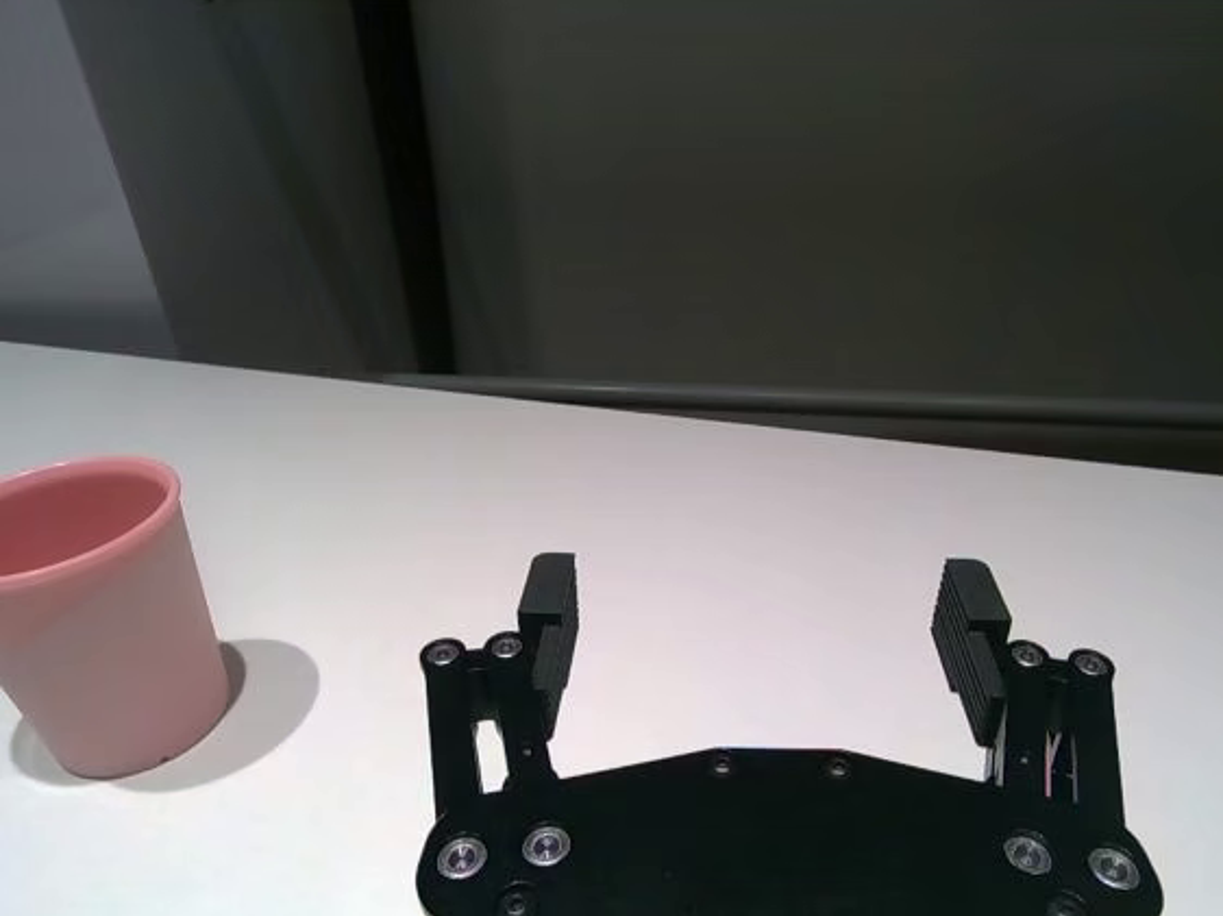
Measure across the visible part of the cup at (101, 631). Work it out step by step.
Real size ≈ 9.7 cm
Opposite edges: (58, 464), (138, 773)
Apparent size = √((138 - 58)² + (773 - 464)²) = 319 px
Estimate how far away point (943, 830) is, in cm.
10.5
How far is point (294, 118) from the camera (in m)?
0.739
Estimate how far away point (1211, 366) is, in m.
0.884
